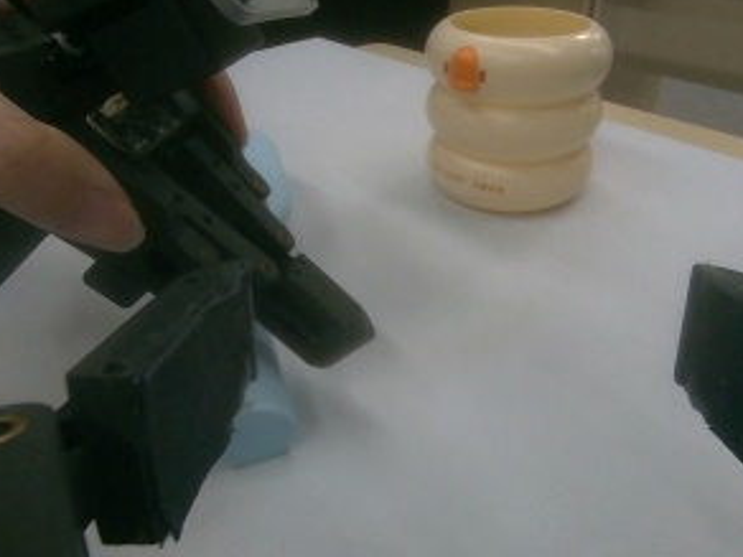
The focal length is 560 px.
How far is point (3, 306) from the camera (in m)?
0.263
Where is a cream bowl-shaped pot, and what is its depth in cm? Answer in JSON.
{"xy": [517, 54], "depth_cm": 27.6}
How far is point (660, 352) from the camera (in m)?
0.238
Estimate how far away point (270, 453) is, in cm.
19.4
